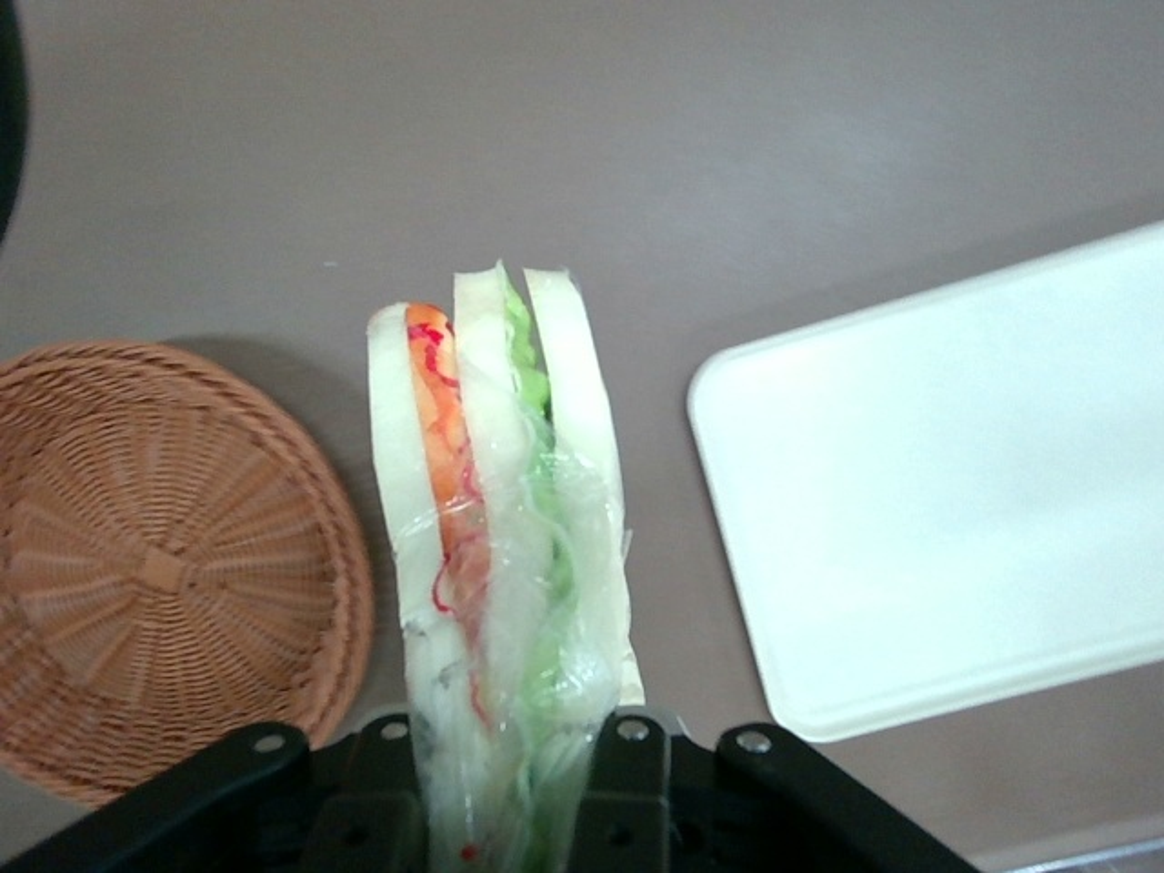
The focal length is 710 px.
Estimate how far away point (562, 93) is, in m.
0.416
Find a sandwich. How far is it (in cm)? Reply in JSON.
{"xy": [495, 546], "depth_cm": 12.5}
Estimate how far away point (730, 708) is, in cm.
47.2
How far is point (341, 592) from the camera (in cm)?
42.2
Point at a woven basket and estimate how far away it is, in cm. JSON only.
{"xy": [157, 566], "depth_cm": 44.9}
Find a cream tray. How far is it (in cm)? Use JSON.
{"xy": [946, 491], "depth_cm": 44.2}
